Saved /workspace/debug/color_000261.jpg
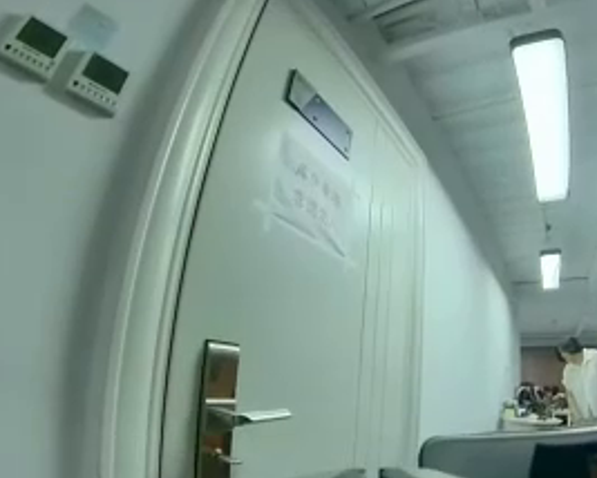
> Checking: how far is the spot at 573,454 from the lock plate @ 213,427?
0.549 metres.
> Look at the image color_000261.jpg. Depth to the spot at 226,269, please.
0.619 metres.
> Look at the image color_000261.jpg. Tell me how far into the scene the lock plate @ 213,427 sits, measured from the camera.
0.510 metres.
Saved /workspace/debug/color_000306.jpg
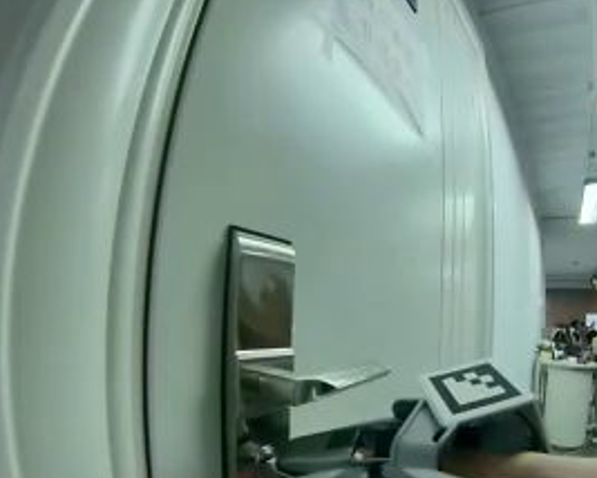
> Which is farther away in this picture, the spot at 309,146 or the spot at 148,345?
The spot at 309,146.
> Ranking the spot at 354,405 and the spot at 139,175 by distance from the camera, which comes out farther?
The spot at 354,405.
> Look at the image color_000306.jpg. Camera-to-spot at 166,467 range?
0.205 metres.
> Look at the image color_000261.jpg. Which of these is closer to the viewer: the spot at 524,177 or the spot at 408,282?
The spot at 408,282.
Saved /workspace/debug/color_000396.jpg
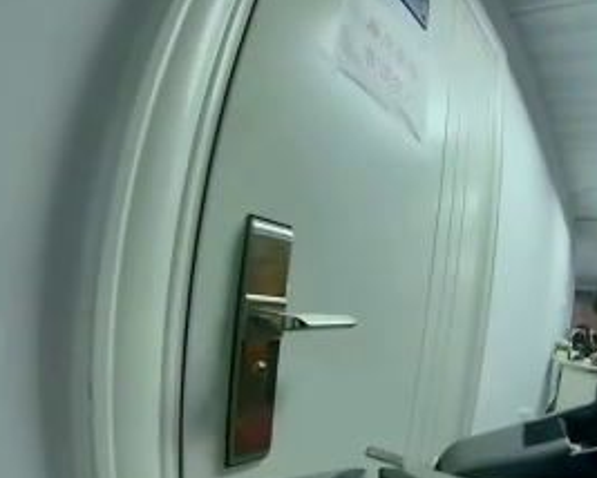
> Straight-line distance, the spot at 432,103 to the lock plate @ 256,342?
0.681 metres.
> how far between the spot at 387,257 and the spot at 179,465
0.489 metres.
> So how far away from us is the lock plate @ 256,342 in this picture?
0.418 metres.
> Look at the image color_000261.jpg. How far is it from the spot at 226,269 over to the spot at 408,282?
0.798 metres.
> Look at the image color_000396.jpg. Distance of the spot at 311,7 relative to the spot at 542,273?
2.132 metres.
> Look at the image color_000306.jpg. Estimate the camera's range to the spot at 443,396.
0.189 metres.
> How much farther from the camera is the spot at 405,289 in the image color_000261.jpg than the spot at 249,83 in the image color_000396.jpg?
0.737 metres.
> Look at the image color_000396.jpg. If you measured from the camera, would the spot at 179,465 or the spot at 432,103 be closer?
The spot at 179,465.
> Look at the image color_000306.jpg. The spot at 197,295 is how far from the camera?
0.251 metres.
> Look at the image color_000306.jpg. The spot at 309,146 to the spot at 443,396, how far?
0.281 metres.
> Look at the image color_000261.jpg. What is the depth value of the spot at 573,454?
0.079 metres.
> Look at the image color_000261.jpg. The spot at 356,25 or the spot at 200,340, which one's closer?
The spot at 200,340.
